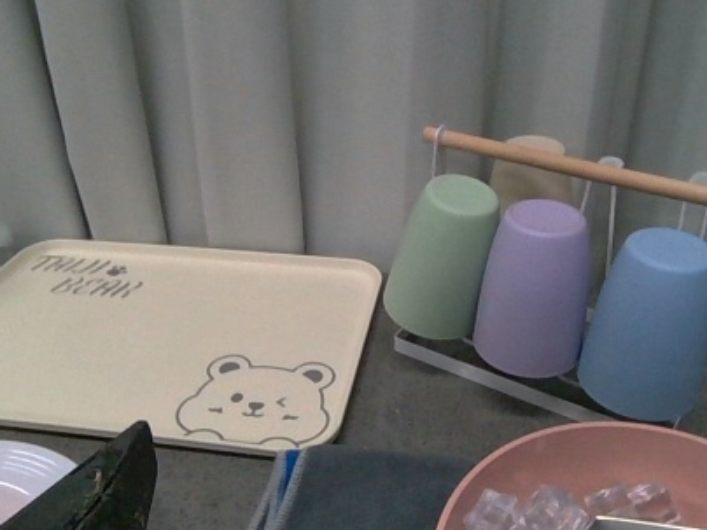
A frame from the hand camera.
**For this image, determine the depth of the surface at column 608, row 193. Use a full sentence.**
The surface at column 608, row 193 sits 21.5 in from the camera.

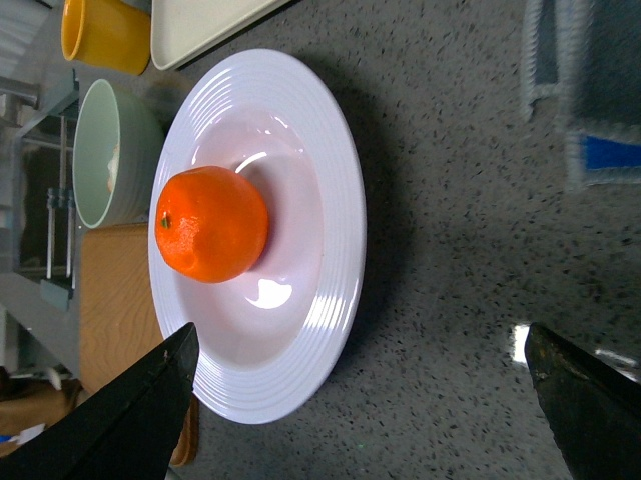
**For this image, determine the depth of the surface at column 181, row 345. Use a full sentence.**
The surface at column 181, row 345 sits 3.5 in from the camera.

